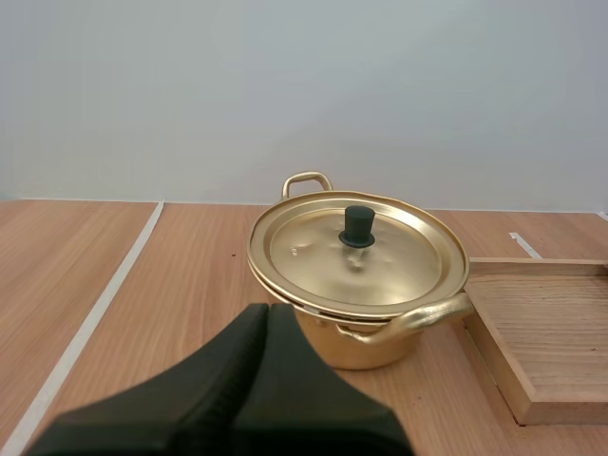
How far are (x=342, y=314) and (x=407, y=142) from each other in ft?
0.999

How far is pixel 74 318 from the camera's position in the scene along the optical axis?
11.94 inches

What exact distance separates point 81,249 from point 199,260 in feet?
0.417

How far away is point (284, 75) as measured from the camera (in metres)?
0.412

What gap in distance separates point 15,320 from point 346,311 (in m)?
0.273

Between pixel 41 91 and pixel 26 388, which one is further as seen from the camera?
pixel 41 91

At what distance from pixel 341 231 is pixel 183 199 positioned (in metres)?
0.271

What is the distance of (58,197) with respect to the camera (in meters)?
0.475

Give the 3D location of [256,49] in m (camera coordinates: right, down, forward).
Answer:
(-0.058, -0.191, 0.396)

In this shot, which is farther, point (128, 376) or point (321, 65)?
point (321, 65)

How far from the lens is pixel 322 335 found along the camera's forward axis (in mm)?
247

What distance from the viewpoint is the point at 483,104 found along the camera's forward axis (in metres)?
0.440

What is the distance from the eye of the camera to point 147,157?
45.4 centimetres

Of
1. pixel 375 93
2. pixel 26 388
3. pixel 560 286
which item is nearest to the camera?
pixel 26 388

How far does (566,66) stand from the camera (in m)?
0.421

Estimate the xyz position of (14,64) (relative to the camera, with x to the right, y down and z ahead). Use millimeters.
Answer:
(-316, -174, 392)

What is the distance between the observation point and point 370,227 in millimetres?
277

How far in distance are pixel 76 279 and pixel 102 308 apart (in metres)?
0.055

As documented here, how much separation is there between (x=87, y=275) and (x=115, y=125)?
0.609ft

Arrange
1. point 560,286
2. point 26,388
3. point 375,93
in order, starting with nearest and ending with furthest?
point 26,388
point 560,286
point 375,93

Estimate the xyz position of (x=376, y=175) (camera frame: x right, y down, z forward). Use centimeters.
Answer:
(8.6, -6.7, 48.2)

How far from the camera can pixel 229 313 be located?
32.0cm
